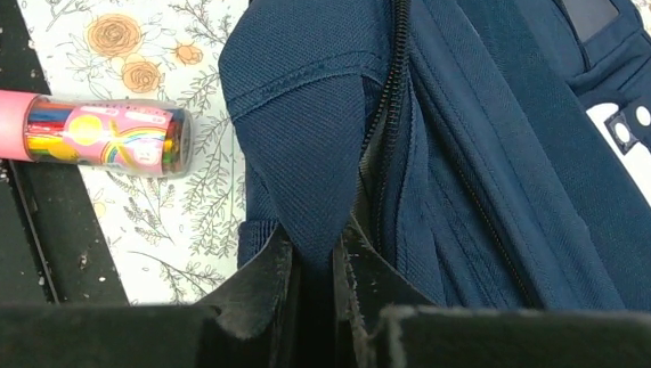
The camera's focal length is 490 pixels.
Q: Which is nearer in depth, the point at (340, 236) or the point at (511, 276)?
A: point at (340, 236)
Q: Say the depth of the point at (323, 231). Give it in m.
A: 0.112
Q: Based on this photo, what's the distance between the point at (27, 274) and the point at (504, 277)? Give it in m.
A: 0.270
